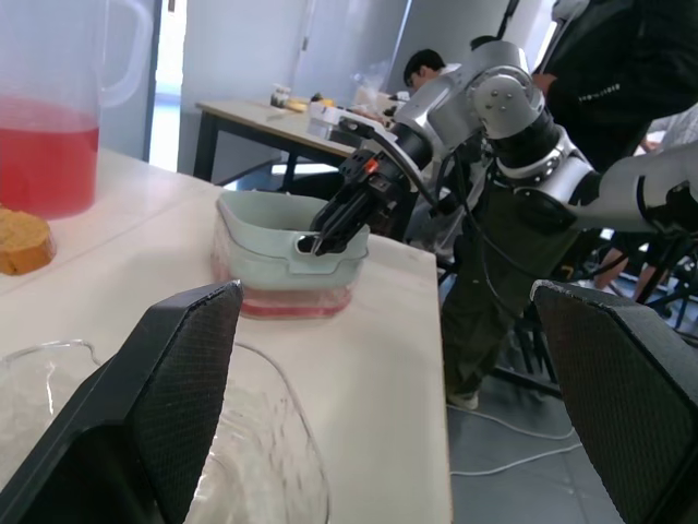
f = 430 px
- Say the depth of point 635,343. A rough figure will do. Write numbers in words.
- three inches
- What distance is there between point 207,348 and point 423,276? A rough figure will do. Write numbers in words.
- twenty-two inches
- how far point 659,235 from point 105,295
A rough figure will do. Write numbers in words.
- nineteen inches
- From the camera, how far is point 659,235? A rough figure will do. Write numbers in words.
- fourteen inches
- Compare the depth of point 105,295 and point 207,348. Which is farther?
- point 105,295
- what depth is point 600,462 at
A rough figure will do. Write numbers in words.
- three inches
- Estimate the true distance between point 600,462 and point 635,343. A rough figure will do. Write numbers in words.
- one inch
